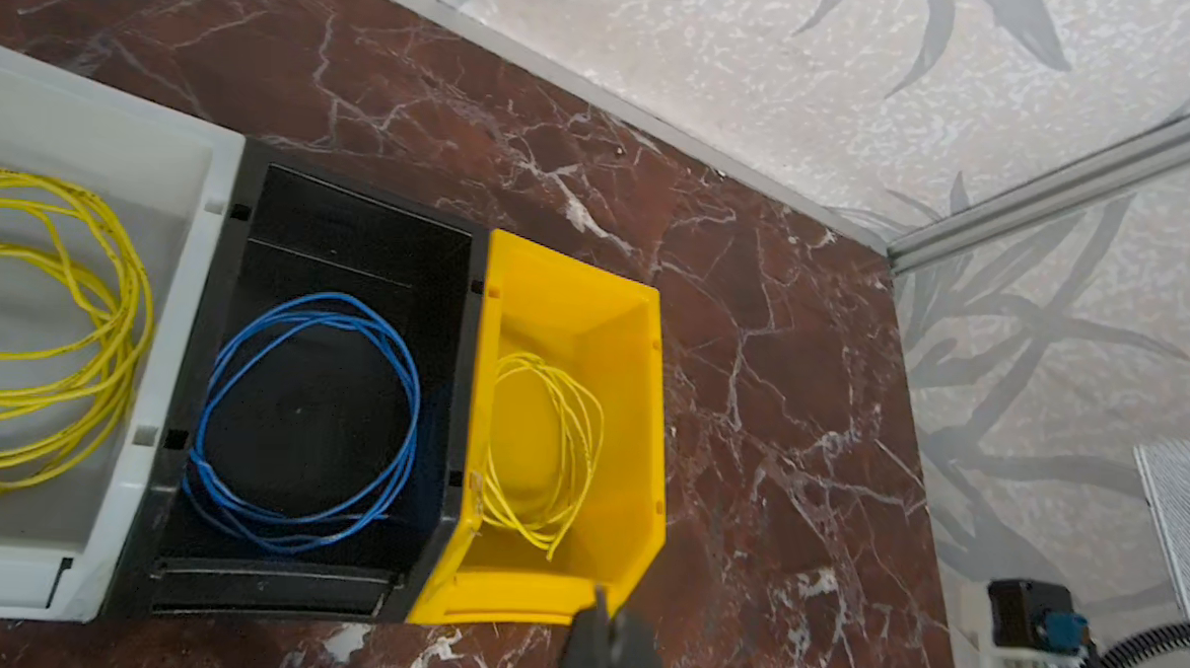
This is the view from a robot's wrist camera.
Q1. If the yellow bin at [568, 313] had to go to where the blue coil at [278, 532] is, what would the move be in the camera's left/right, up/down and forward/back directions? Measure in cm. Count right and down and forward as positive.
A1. (-13, +9, -11)

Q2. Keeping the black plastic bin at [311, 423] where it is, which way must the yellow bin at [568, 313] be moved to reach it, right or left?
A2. left

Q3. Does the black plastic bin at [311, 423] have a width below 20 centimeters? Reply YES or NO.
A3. YES

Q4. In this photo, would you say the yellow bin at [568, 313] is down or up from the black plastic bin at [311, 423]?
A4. up

